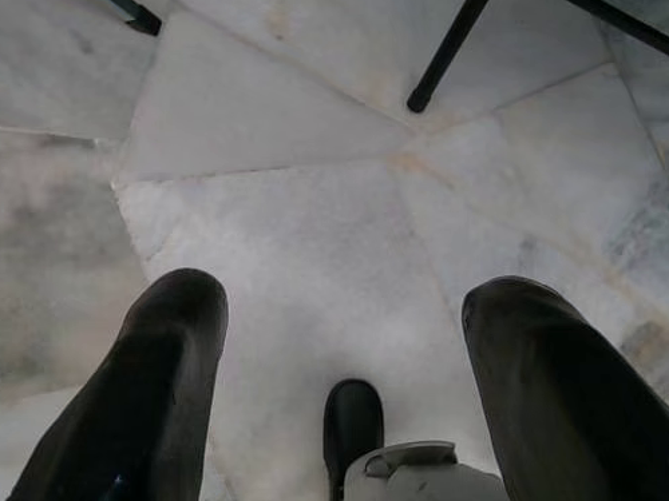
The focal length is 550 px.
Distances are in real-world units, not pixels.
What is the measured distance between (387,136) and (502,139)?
14.4 cm

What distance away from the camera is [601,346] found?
0.076 metres

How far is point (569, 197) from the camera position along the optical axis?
696mm

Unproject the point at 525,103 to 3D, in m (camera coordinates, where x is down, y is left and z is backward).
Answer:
(-0.184, -0.239, -0.704)

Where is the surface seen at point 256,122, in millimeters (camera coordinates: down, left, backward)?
(-159, 98, -680)

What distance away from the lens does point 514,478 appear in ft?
0.277

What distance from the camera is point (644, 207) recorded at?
2.303 feet

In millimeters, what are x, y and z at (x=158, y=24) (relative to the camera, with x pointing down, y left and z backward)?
(-284, 222, -685)

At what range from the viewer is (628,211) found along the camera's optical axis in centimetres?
70.0

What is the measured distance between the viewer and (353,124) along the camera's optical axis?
0.687 metres

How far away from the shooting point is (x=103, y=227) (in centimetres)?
65.4

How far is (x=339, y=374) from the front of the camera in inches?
25.51

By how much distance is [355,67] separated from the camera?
69.6 cm

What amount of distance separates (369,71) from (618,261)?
1.282 ft

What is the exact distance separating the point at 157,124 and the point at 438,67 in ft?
1.128

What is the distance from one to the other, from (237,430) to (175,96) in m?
0.417

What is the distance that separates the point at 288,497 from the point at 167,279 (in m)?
0.605

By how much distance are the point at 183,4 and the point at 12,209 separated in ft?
1.097
